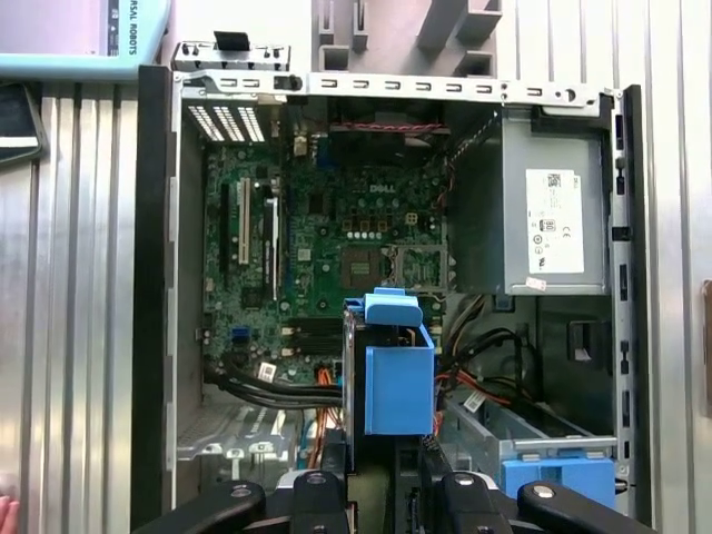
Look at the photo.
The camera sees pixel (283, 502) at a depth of 10.9 cm.
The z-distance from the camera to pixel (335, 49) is 43.4 cm.
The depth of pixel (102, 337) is 44.7 cm.
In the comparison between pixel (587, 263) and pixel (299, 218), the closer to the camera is pixel (587, 263).
